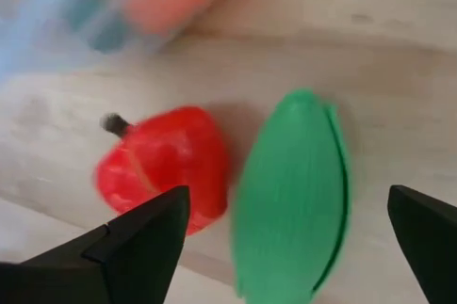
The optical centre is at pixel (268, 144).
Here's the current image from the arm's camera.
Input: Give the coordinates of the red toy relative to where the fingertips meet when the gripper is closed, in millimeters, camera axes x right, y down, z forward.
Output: (-51, -15, 19)
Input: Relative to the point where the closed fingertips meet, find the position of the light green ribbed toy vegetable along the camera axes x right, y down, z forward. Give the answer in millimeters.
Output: (-1, 4, 3)
